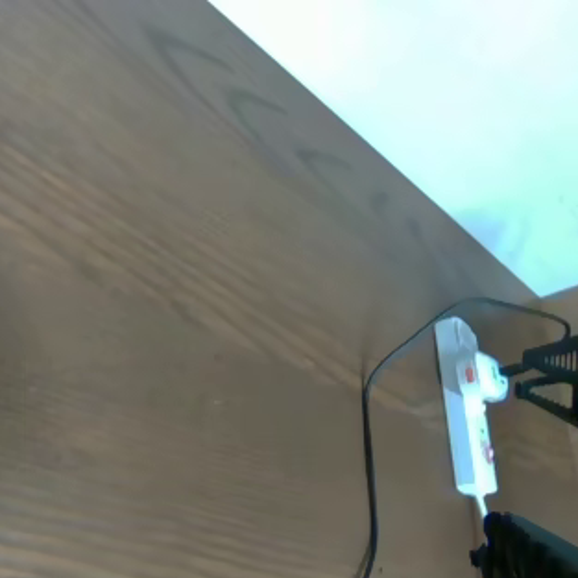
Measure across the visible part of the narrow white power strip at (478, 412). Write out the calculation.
Real span ≈ 20.1 cm
Endpoints: (466, 323), (489, 493)
Apparent span = √((489 - 466)² + (493 - 323)²) = 172 px
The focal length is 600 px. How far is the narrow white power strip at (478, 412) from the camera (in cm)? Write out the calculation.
Depth = focal length × real span / apparent span = 600 × 20.1 / 172 = 70.1 cm
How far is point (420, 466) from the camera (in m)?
0.614
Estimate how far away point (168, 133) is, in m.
0.483
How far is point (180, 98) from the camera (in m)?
0.506
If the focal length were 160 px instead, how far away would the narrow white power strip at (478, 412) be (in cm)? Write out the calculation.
Depth = focal length × real span / apparent span = 160 × 20.1 / 172 = 18.7 cm
